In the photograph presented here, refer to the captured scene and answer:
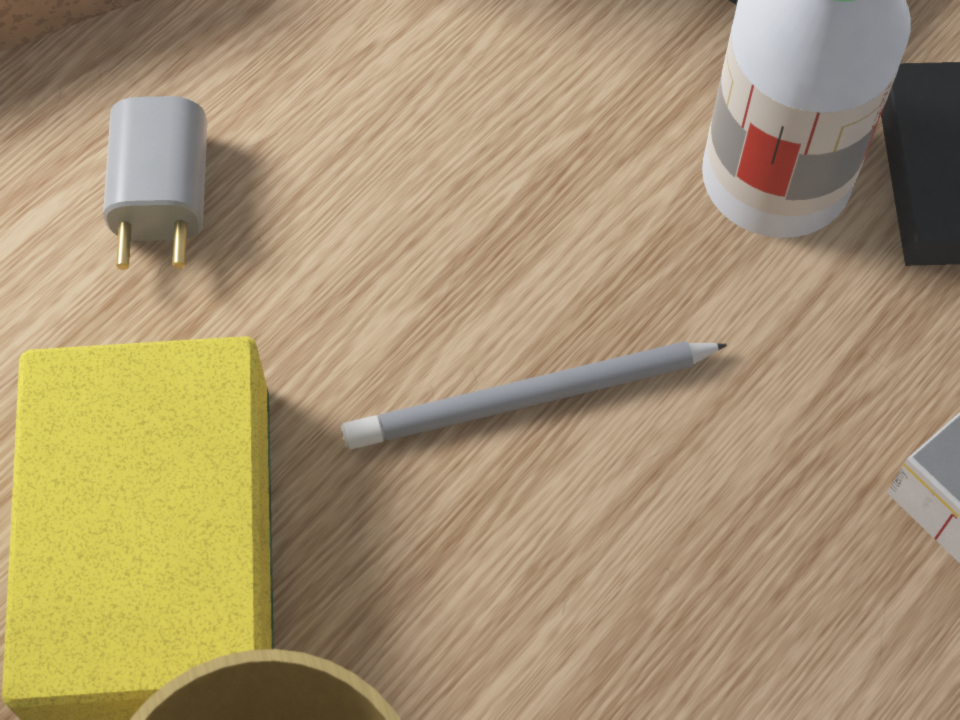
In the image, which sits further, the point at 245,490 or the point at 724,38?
the point at 724,38

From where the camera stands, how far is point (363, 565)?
551mm

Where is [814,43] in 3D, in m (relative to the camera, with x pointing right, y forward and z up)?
(0.100, 0.515, 0.095)

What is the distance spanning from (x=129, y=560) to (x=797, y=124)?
0.806 ft

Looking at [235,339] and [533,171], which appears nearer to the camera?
[235,339]

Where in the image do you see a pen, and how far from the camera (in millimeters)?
(525, 393), 568 millimeters

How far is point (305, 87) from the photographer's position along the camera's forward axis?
0.631 m

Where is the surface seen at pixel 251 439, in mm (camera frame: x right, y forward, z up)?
(-70, 527, -24)

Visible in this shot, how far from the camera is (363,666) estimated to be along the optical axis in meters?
0.536

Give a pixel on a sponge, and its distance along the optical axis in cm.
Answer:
(135, 522), 51.5 cm

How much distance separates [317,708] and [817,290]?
239 mm

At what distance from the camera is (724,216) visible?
0.608 metres

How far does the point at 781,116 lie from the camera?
541 mm

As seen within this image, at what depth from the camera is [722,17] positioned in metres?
0.645

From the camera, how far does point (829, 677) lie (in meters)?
0.535

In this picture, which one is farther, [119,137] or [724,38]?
[724,38]

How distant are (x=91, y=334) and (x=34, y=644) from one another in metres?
0.127

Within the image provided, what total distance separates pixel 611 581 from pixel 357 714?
0.411ft

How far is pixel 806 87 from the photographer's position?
0.524m
